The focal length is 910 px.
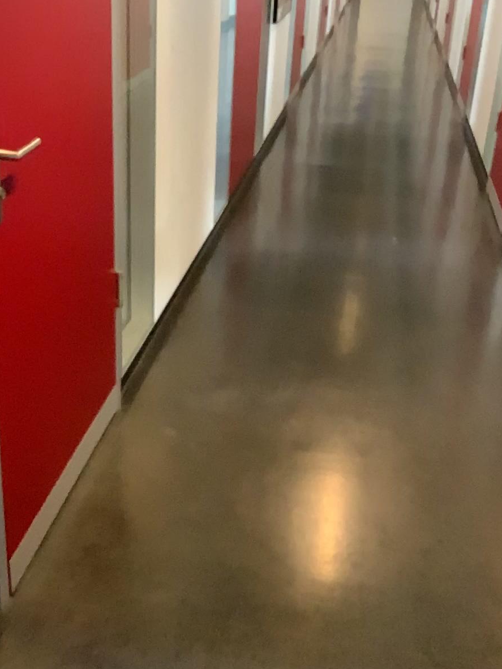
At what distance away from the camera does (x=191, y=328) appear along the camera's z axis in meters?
3.72

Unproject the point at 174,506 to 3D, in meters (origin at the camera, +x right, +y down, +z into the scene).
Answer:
(-0.22, 0.49, 2.57)

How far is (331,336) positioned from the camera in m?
3.73

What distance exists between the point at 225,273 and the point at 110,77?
184 cm

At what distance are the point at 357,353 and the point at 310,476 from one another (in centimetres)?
94

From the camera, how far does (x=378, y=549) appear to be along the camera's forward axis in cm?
245

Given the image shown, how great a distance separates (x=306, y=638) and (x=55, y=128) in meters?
1.33

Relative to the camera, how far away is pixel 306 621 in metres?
2.17

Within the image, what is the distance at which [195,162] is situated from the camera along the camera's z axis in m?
4.00

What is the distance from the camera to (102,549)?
2383 millimetres

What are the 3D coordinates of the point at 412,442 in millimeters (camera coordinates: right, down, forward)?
(528, 355, 2980)

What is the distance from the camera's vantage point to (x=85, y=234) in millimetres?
2349

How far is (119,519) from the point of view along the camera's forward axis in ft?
8.22

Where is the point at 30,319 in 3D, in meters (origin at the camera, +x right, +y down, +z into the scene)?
(-0.53, -0.04, 2.17)

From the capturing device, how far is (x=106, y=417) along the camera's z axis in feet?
9.53
